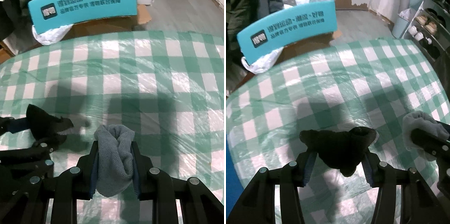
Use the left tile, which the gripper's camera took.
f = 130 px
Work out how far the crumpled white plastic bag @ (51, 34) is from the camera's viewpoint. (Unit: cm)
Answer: 35.9 cm
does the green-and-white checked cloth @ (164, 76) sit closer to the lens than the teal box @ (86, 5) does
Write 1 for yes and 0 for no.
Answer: 1
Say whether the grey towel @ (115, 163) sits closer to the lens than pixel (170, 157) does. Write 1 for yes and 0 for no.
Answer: 1
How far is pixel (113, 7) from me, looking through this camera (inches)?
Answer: 12.3 in
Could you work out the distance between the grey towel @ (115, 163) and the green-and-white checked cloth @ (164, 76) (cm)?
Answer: 17.7 cm
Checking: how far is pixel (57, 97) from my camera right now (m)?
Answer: 0.234 m
